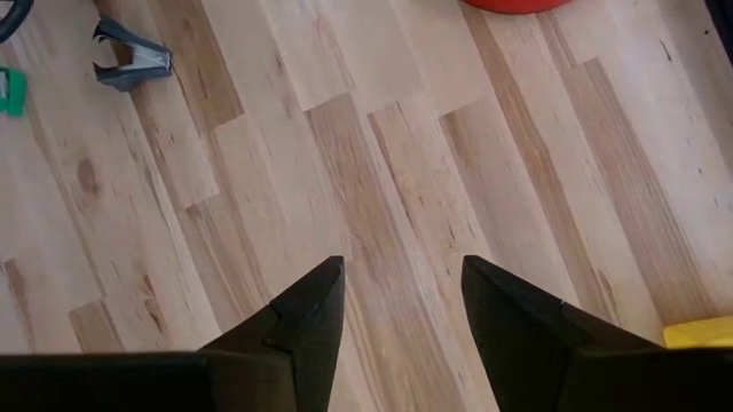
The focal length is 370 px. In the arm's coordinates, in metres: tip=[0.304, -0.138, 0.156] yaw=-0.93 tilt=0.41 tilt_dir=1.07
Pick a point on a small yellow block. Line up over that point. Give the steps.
Small yellow block: at (703, 333)
Spot straight below the gripper: (428, 234)
Gap right in the picture: about 0.174 m
Gap up in the picture: about -0.061 m
Picture right, in the arm's axes = (cos(yaw), sin(yaw)) = (cos(-0.93), sin(-0.93)) = (0.598, -0.802)
Picture up, in the arm's axes = (-sin(yaw), cos(yaw)) = (0.802, 0.598)
Move = gap right * picture right + gap up * picture up = 0.174 * (0.598, -0.802) + (-0.061) * (0.802, 0.598) = (0.055, -0.176) m
Goal = tip + move = (0.304, -0.138) + (0.055, -0.176) = (0.359, -0.314) m
Length of the move = sqrt(0.055^2 + (-0.176)^2) = 0.184 m
Lined up before moving (within 0.02 m)? 0.184 >= 0.02, so no
